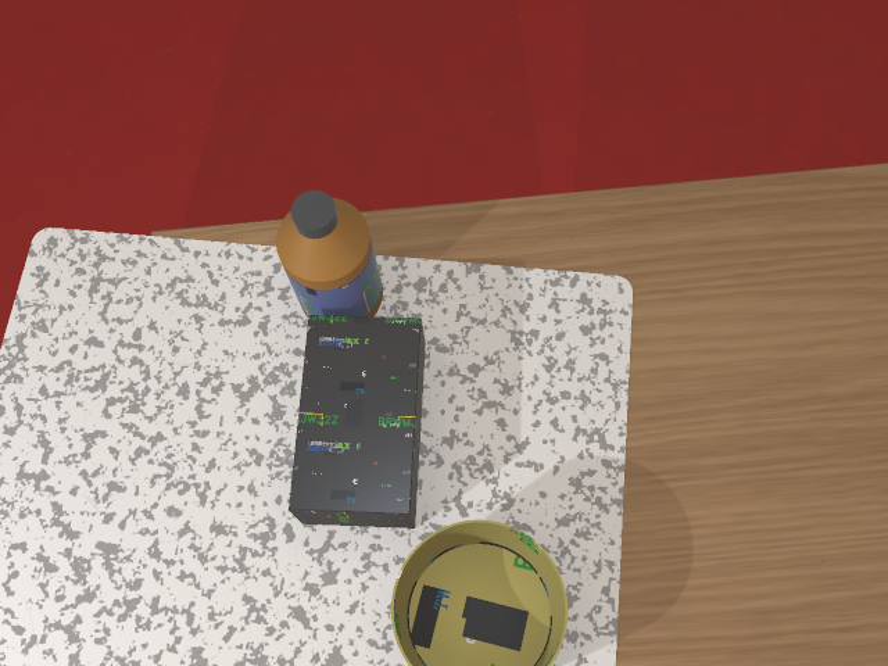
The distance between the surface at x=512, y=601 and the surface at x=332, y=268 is 26.5 centimeters.
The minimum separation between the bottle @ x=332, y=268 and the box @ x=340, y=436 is 0.8 centimeters.
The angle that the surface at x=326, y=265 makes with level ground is 54 deg.
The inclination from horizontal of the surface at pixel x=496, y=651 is 0 deg.
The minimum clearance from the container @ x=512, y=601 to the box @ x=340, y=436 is 2.0 centimeters.
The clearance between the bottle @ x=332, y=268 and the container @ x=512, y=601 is 18.1 centimeters.
